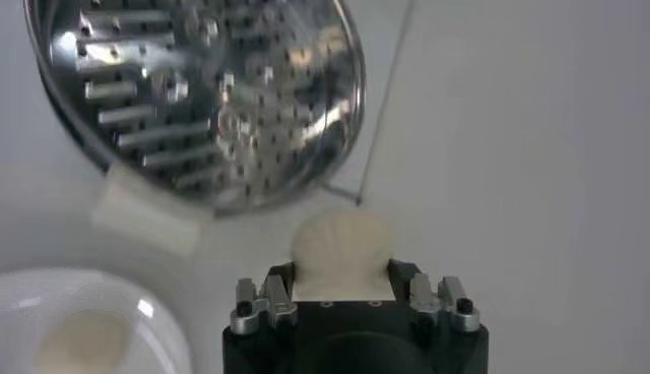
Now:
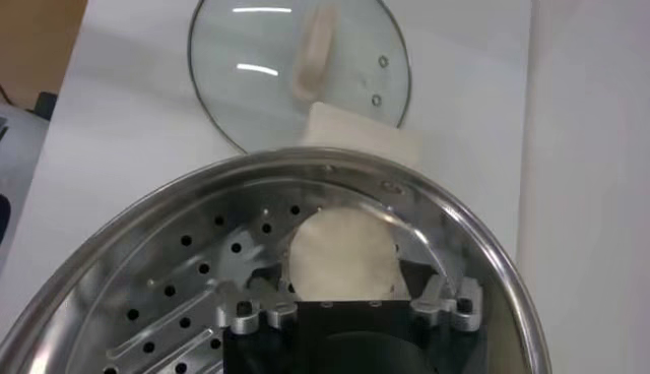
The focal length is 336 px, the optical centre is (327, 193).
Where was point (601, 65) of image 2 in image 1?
[439, 26]
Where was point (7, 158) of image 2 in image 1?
out of view
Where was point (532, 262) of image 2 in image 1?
[381, 144]
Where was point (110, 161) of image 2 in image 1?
out of view
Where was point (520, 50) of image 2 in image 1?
[399, 15]
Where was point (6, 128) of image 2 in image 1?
out of view
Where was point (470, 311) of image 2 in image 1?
on the gripper
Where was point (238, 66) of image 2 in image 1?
out of view
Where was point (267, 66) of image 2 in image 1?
out of view
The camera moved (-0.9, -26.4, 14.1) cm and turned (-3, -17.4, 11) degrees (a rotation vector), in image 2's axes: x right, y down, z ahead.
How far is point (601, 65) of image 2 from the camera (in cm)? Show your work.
In image 1: (439, 26)
Lens distortion: small
With the camera's turn undone = (439, 26) rotated by (3, 17.4, -11) degrees = (529, -58)
Shift in y = -58 - 65 = -123 px
Pixels from centre = -58 - 193 = -251 px
Depth = (focal length * move down - pixels from centre * move ahead) / shift = (336 * (-26.4) - (-251) * 14.1) / (-123) = (-8870.4 - (-3539.1)) / (-123) = -5331.3 / (-123) = 43.3 cm
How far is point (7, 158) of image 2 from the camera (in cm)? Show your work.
In image 1: out of view, so can't triangulate
Estimated depth ≈ 74.2 cm
